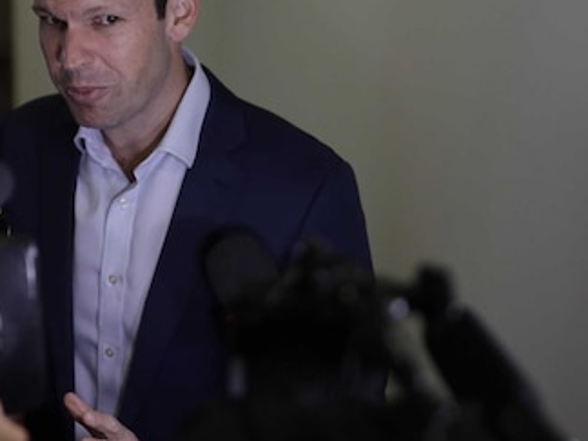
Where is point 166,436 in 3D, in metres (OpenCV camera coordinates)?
(-0.16, 0.27, 1.55)

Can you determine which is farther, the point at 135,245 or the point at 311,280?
the point at 135,245

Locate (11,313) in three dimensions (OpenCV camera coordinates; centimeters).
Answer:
(-19, 6, 86)

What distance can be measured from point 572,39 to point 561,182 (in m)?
0.23

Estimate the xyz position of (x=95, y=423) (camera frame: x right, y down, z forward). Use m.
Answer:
(-0.22, 0.23, 1.40)

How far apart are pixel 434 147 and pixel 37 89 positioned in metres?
1.70

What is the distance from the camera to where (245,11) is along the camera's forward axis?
360 centimetres

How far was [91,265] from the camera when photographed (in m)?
1.63

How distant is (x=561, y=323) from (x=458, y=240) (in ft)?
1.40

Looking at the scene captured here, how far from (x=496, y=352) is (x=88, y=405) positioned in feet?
3.00

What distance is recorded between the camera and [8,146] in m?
1.73

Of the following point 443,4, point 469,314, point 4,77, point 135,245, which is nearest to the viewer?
point 469,314

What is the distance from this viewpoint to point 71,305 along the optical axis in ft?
5.33

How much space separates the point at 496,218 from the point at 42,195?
0.96 metres

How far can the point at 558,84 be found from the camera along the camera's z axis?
2121 mm

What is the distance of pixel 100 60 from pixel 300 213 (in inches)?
12.2

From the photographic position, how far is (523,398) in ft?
2.17

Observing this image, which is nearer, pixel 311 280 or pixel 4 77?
pixel 311 280

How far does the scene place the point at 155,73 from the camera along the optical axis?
1581 millimetres

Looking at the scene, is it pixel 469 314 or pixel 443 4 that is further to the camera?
pixel 443 4

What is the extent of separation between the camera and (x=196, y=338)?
5.06ft

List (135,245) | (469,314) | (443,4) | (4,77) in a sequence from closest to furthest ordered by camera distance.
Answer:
(469,314)
(135,245)
(443,4)
(4,77)

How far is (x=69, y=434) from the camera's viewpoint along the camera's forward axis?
5.04 feet
